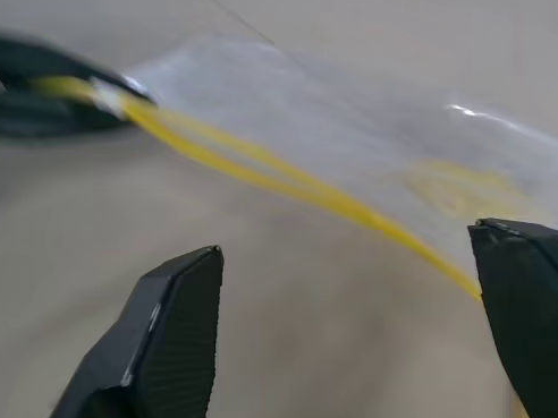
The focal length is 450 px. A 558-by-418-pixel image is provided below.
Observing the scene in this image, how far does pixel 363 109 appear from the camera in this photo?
0.244 meters

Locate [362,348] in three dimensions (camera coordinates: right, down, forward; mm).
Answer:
(31, 51, 162)

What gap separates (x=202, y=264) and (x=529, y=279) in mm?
60

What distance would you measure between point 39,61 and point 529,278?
186 mm

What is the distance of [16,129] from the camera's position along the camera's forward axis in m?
0.177

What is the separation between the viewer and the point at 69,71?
0.598 ft

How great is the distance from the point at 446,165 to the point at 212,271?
176 mm

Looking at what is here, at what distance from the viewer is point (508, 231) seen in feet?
0.265

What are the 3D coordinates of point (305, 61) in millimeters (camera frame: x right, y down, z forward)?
(16, -85, 258)

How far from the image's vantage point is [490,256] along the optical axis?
0.293ft

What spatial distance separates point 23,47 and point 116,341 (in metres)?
0.158

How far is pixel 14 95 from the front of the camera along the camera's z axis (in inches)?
6.87

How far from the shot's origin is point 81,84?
183 mm

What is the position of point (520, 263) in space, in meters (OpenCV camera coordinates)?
(0.042, 0.010, 0.075)

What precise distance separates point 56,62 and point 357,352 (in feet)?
0.532

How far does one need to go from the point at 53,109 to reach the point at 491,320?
171 millimetres

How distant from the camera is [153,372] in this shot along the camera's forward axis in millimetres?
64

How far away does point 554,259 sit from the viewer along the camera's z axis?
0.067 metres
